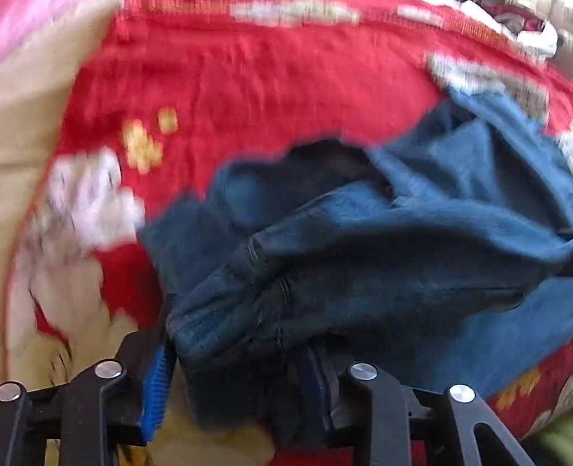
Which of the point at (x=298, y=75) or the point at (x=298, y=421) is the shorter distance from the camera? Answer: point at (x=298, y=421)
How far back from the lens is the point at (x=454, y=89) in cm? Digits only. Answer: 32.7
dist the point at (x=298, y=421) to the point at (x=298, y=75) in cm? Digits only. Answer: 28.0
